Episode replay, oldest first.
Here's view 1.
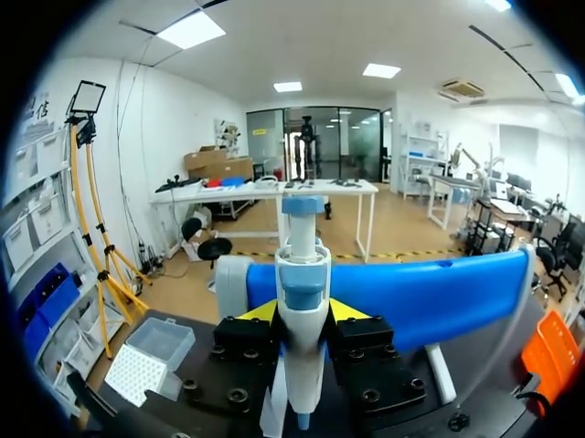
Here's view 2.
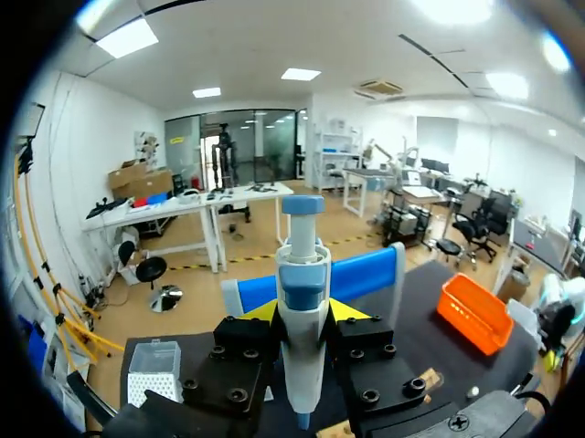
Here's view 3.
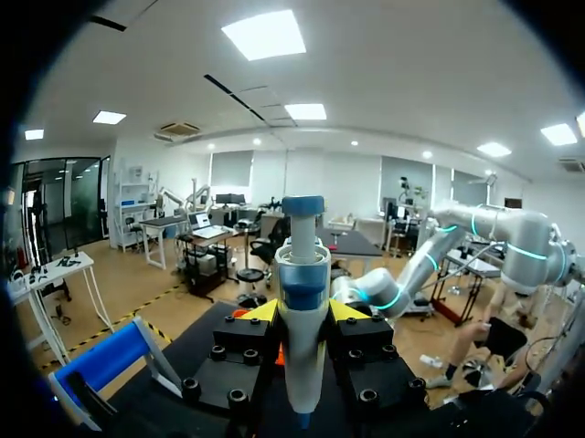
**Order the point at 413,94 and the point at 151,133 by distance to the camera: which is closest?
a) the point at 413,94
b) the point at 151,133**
a) the point at 413,94

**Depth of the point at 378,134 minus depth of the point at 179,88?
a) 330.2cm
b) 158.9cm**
b) 158.9cm

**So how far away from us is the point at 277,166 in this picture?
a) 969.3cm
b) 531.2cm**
b) 531.2cm

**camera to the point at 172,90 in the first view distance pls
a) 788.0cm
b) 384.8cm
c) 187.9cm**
c) 187.9cm

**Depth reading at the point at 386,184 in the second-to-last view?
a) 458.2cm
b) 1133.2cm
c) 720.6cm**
a) 458.2cm

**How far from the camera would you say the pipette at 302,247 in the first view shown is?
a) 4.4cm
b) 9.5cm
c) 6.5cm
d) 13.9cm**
b) 9.5cm

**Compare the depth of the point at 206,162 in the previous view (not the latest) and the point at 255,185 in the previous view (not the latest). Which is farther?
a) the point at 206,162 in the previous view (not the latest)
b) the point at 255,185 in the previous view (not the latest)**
a) the point at 206,162 in the previous view (not the latest)

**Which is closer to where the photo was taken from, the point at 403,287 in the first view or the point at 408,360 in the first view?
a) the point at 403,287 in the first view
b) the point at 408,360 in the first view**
a) the point at 403,287 in the first view

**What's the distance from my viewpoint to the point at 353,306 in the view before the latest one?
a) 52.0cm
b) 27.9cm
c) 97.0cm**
a) 52.0cm

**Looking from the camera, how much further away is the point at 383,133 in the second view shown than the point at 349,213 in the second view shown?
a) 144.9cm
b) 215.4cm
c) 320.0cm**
a) 144.9cm

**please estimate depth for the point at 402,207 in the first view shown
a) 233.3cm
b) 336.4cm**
b) 336.4cm

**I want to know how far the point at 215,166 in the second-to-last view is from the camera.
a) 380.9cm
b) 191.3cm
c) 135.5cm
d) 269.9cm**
d) 269.9cm

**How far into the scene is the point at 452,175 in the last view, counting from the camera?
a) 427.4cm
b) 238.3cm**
a) 427.4cm

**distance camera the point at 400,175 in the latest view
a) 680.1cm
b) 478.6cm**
b) 478.6cm

